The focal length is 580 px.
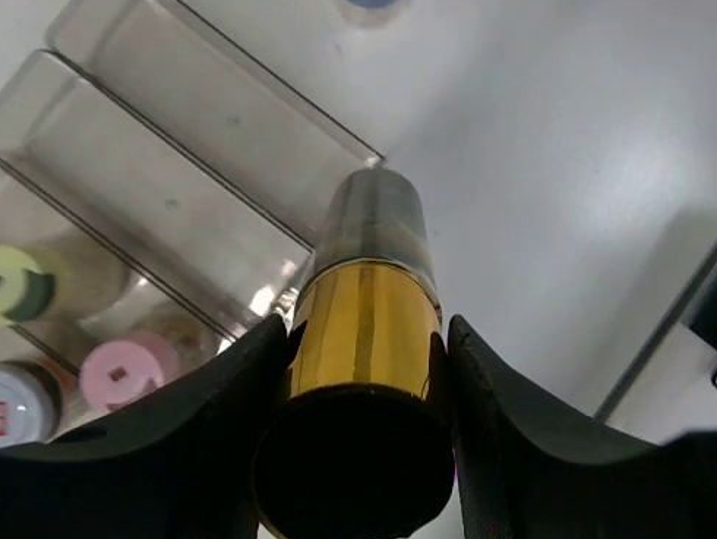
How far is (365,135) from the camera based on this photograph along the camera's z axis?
0.449m

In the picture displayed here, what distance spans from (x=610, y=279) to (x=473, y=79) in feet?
0.644

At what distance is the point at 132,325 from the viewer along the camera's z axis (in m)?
0.448

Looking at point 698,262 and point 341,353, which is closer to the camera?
point 341,353

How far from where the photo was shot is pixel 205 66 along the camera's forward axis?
0.442 metres

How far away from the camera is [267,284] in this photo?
1.479 ft

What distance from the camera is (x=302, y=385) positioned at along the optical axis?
0.349 ft

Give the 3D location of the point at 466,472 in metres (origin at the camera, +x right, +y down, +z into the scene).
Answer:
(0.020, 0.037, 0.104)

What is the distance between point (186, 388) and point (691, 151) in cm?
48.6

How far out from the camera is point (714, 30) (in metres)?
0.453

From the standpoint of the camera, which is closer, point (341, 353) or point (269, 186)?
point (341, 353)

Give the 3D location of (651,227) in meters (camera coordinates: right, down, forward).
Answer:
(0.242, -0.034, 0.459)

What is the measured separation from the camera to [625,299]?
18.17 inches

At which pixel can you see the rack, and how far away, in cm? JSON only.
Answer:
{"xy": [212, 90], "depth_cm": 44.3}

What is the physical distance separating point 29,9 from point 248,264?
25.0 cm

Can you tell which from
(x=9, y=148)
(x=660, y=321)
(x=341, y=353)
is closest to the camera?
(x=341, y=353)

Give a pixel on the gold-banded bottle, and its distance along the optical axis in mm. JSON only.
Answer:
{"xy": [365, 317], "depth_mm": 124}

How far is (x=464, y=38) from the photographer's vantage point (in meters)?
0.448

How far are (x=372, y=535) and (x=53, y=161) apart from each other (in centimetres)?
42.5
